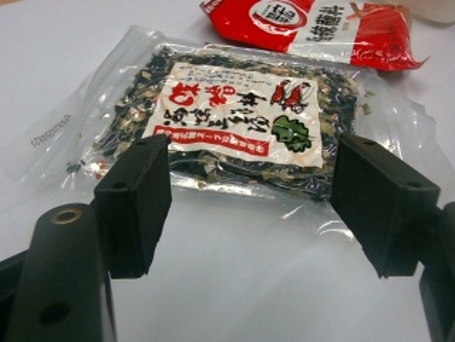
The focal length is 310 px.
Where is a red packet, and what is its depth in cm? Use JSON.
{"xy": [316, 24], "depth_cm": 33.1}
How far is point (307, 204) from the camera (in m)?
0.17
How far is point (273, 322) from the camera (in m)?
0.15
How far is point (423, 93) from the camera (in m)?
0.27
